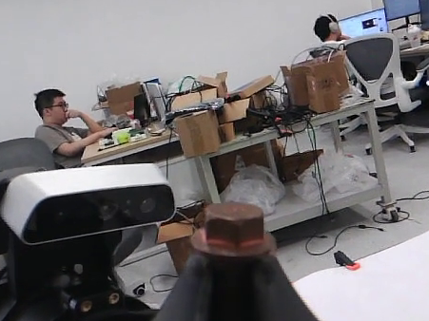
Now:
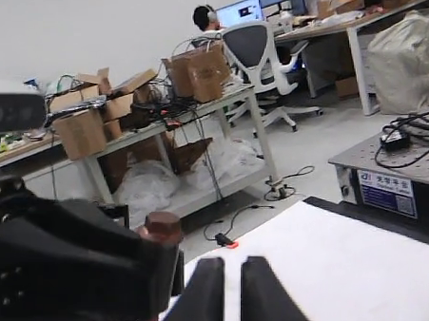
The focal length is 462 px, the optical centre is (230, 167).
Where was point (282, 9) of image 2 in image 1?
[410, 22]
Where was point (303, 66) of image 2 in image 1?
[428, 83]
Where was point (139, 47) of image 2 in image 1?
[258, 54]
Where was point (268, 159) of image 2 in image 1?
[382, 178]
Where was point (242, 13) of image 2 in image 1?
[365, 25]
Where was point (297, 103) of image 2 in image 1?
[417, 122]
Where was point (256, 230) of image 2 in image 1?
[380, 254]
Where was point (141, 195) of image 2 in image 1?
[247, 199]
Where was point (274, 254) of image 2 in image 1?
[402, 282]
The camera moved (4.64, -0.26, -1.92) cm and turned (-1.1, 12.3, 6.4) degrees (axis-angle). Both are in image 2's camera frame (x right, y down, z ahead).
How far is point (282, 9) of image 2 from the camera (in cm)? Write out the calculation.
Match in image 1: (410, 22)
Lens distortion: small
Without the rotation = (410, 22) rotated by (1.1, -12.3, -6.4) degrees = (287, 7)
Parallax in x = 287 - 282 = 5 px, too small to triangulate
Estimated depth ≈ 475.1 cm
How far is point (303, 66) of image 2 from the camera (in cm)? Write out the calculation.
Match in image 1: (428, 83)
Lens distortion: small
Without the rotation = (428, 83) rotated by (1.1, -12.3, -6.4) degrees = (309, 64)
Parallax in x = 309 - 303 = 6 px, too small to triangulate
Estimated depth ≈ 419.8 cm
